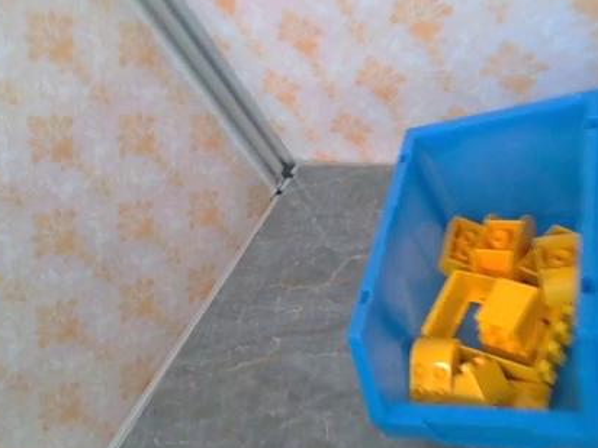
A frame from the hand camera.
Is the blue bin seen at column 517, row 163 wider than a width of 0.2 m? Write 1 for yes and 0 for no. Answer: 0
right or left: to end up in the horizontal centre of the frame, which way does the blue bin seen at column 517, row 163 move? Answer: left
